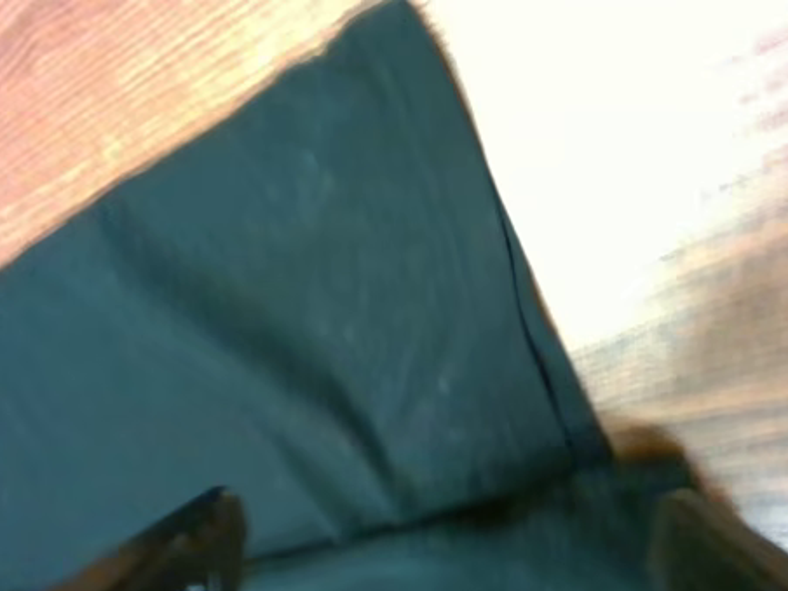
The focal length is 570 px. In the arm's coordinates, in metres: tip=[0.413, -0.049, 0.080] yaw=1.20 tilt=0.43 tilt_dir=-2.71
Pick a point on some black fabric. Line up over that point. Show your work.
Black fabric: pixel (269, 333)
Spot straight below the gripper: (537, 389)
Gap right in the picture: about -0.099 m
Gap up in the picture: about 0.011 m
Picture right, in the arm's axes = (cos(yaw), sin(yaw)) = (cos(1.20), sin(1.20)) = (0.362, 0.932)
Picture up, in the arm's axes = (-sin(yaw), cos(yaw)) = (-0.932, 0.362)
Move = gap right * picture right + gap up * picture up = -0.099 * (0.362, 0.932) + 0.011 * (-0.932, 0.362) = (-0.046, -0.088) m
New position = tip + move = (0.413, -0.049) + (-0.046, -0.088) = (0.367, -0.137) m
Distance to move = sqrt((-0.046)^2 + (-0.088)^2) = 0.099 m
Already lined up (within 0.02 m)? 0.099 >= 0.02, so no
